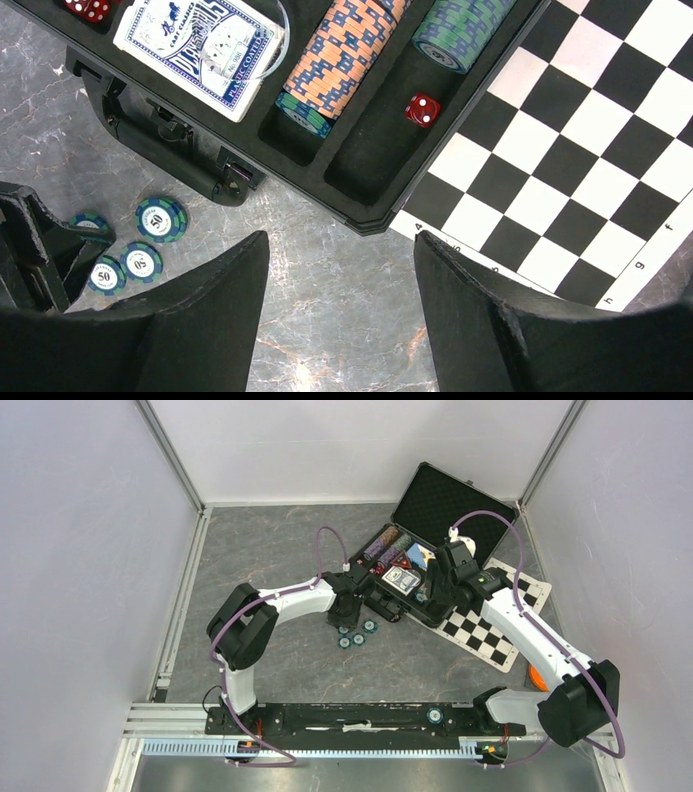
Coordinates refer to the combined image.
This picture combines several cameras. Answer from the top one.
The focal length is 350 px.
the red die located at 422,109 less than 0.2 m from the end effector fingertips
Yep
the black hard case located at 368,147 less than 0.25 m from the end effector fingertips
Yep
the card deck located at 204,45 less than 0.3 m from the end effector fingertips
Yep
